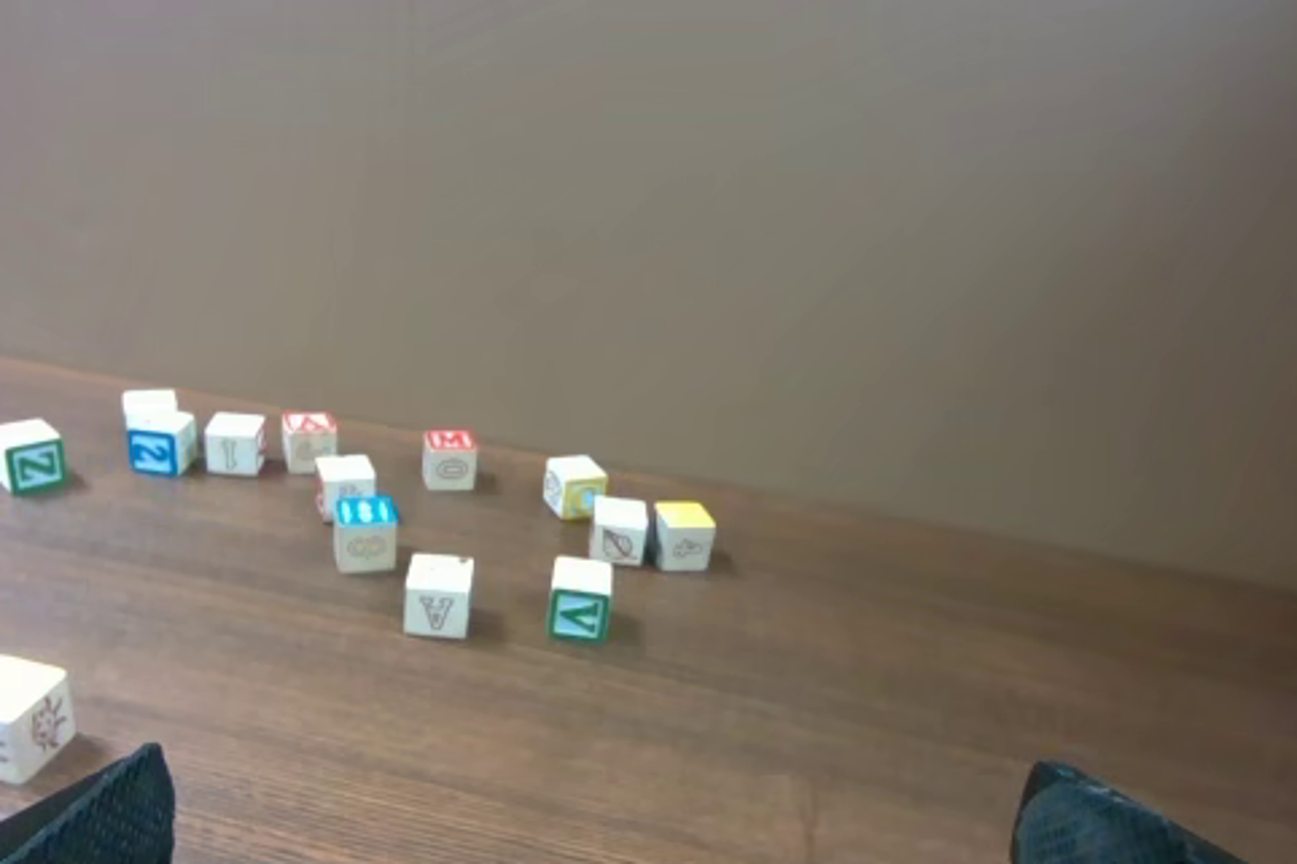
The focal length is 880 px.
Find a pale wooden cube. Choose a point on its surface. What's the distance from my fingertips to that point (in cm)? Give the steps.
Where the fingertips would meet: pixel (592, 802), depth ≈ 9.5 cm
Pale wooden cube: pixel (367, 515), depth ≈ 46.8 cm
Forward = object depth - fingertip depth = 46.8 - 9.5 = 37.3 cm
Right of the fingertips ≈ -12.2 cm
Down from the fingertips ≈ -1.7 cm
Total distance = sqrt(forward^2 + right^2 + down^2) = sqrt(37.3^2 + (-12.2)^2 + (-1.7)^2) = 39.3 cm
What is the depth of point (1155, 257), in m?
0.542
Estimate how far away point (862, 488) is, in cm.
63.4
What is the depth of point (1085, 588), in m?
0.575
